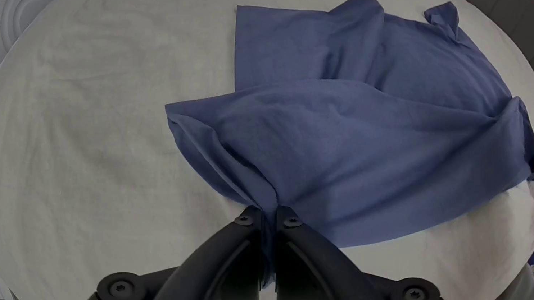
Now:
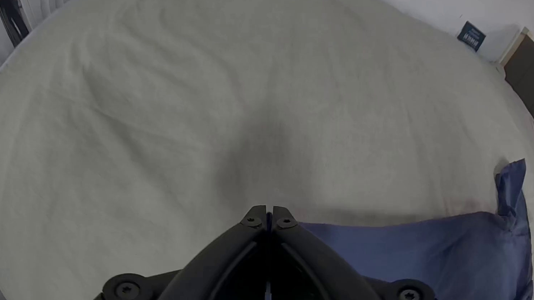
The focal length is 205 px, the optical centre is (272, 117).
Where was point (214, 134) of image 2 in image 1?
[146, 59]
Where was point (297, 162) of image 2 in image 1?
[211, 58]
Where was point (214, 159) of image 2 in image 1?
[146, 73]
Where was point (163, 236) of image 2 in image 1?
[110, 140]
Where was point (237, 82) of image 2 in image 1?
[163, 23]
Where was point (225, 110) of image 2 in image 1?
[154, 42]
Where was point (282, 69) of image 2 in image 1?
[200, 6]
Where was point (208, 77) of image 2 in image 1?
[141, 27]
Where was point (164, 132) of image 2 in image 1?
[110, 71]
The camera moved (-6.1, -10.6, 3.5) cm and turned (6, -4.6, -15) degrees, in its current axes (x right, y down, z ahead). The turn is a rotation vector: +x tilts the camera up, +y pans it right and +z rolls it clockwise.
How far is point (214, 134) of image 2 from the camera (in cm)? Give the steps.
Same point in image 1: (146, 59)
Lens distortion: too large to triangulate
Depth by eye ≈ 21.0 cm
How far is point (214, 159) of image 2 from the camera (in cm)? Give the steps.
Same point in image 1: (146, 73)
Lens distortion: too large to triangulate
Depth by eye ≈ 19.5 cm
